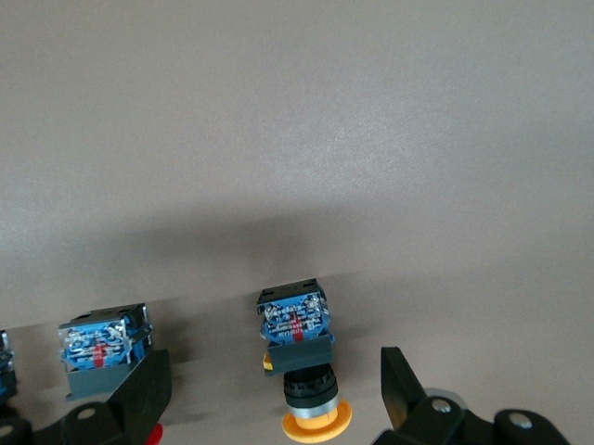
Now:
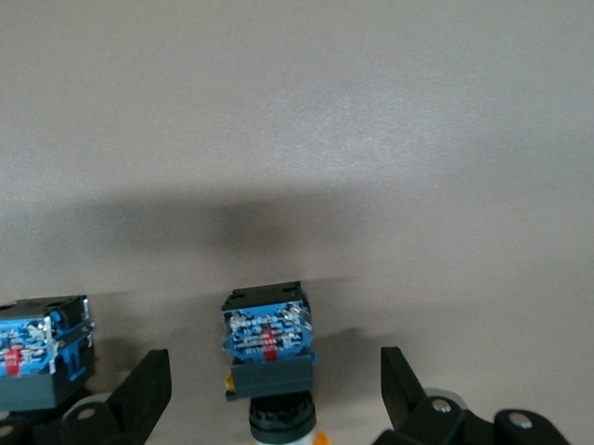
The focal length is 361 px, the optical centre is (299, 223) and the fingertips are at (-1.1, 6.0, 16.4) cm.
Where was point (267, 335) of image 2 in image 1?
[294, 321]
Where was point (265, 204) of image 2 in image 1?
[283, 219]
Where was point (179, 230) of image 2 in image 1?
[215, 244]
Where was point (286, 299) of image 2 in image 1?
[307, 292]
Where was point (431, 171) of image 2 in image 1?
[414, 181]
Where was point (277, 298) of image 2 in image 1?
[300, 292]
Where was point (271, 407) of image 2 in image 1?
[302, 378]
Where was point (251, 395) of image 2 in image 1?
[285, 370]
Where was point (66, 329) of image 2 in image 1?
[134, 330]
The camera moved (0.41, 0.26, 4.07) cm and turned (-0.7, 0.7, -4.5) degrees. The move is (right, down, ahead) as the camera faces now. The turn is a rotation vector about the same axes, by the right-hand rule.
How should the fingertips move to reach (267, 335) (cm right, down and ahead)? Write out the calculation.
In image 1: (294, 321)
Lens distortion: small
Without the rotation = (294, 321) rotated by (0.7, -0.7, 4.5) degrees = (282, 315)
Shift in y = 315 - 335 = -20 px
Pixels from centre = 315 - 223 = 92 px
Depth = (focal length * move down - pixels from centre * move ahead) / shift = (361 * 0.26 - 92 * 4.07) / (-20) = (93.86 - 374.44) / (-20) = -280.58 / (-20) = 14.0 cm
Right of the camera = (x - centre x) * depth / focal length = (267 - 299) * 14.0 / 361 = -1.2 cm
Down from the camera = (y - centre y) * depth / focal length = (335 - 223) * 14.0 / 361 = 4.3 cm
Offset = (right, down, depth) - fingertips = (-1.2, 4.3, 14.0) - (-1.1, 6.0, 16.4) = (-0.1, -1.7, -2.4) cm
Would the fingertips close on that exact spot? no
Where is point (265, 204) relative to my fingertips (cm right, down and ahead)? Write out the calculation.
In image 1: (283, 219)
Lens distortion: small
Without the rotation = (283, 219) rotated by (0.7, -0.7, 4.5) degrees = (279, 213)
Shift in x = 279 - 265 = 14 px
Pixels from centre = 279 - 299 = -20 px
Depth = (focal length * move right - pixels from centre * move ahead) / shift = (361 * 0.41 - (-20) * 4.07) / 14 = (148.01 - (-81.4)) / 14 = 229.41 / 14 = 16.4 cm
Right of the camera = (x - centre x) * depth / focal length = (265 - 299) * 16.4 / 361 = -1.5 cm
Down from the camera = (y - centre y) * depth / focal length = (204 - 223) * 16.4 / 361 = -0.9 cm
Offset = (right, down, depth) - fingertips = (-1.5, -0.9, 16.4) - (-1.1, 6.0, 16.4) = (-0.4, -6.9, 0.0) cm
Would the fingertips close on that exact spot? no
